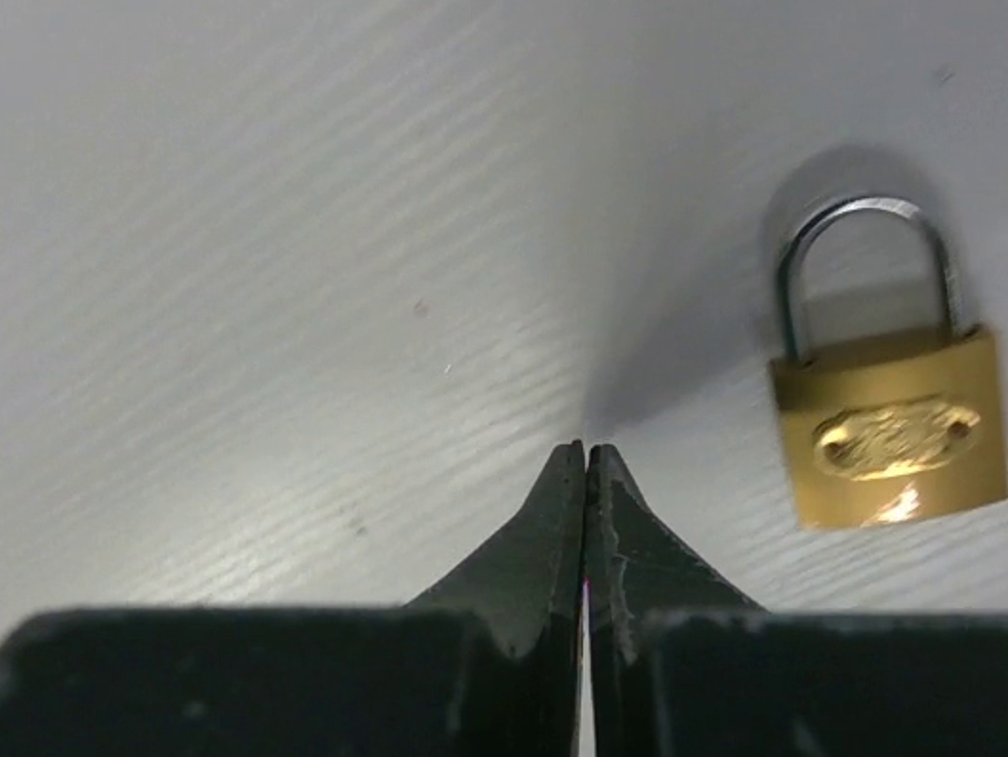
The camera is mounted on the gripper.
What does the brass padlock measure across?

3.6 cm

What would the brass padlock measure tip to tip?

5.7 cm

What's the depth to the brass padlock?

13.8 cm

